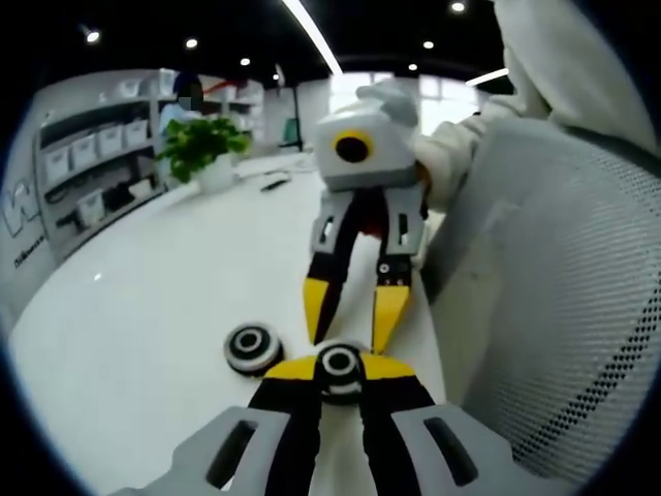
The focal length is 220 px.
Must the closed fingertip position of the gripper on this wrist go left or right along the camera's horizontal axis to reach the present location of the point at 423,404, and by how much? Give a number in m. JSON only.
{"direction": "right", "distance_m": 0.027}

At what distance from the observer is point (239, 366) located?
119 mm

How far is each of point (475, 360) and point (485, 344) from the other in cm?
1.4

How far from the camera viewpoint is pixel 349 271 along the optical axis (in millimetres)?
233

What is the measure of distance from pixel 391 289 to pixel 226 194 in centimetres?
63.4

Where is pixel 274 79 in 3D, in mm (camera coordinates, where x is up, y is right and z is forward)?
(4029, -1435, 3771)

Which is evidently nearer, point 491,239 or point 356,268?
point 491,239

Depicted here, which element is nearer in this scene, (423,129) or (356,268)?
(356,268)

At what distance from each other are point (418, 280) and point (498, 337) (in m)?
0.106

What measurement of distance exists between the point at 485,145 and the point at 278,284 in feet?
0.871

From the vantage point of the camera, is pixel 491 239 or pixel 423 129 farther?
pixel 423 129

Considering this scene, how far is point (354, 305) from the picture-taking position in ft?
0.620

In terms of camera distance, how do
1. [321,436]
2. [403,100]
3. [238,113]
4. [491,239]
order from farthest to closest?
[238,113] → [491,239] → [403,100] → [321,436]

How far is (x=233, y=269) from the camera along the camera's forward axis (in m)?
0.249

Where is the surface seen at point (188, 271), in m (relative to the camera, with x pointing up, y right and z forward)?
(-0.025, -0.200, 0.249)

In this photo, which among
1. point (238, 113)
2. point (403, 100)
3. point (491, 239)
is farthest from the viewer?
point (238, 113)

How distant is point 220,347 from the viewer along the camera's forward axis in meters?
0.149

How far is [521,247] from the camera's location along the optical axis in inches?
4.52

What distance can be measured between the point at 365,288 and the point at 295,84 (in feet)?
7.210

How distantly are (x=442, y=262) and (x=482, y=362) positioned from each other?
0.114 metres

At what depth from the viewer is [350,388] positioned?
107 mm

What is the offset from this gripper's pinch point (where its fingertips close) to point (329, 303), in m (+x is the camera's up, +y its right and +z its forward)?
(0.021, -0.008, 0.043)

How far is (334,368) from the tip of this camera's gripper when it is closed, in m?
0.011

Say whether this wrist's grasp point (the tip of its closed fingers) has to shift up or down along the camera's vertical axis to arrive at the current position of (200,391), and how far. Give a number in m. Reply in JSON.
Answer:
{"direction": "down", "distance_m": 0.041}

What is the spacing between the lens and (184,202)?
638 millimetres

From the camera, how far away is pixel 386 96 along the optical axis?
0.410 ft

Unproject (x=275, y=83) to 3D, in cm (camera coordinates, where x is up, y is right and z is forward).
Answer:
(406.3, -145.7, 396.2)
